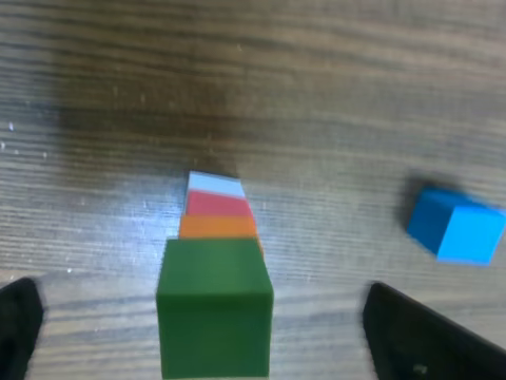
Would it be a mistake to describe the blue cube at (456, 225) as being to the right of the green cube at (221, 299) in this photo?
no
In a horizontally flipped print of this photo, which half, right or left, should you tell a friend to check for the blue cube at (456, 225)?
left
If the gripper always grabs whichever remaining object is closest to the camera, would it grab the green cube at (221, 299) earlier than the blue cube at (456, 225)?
yes
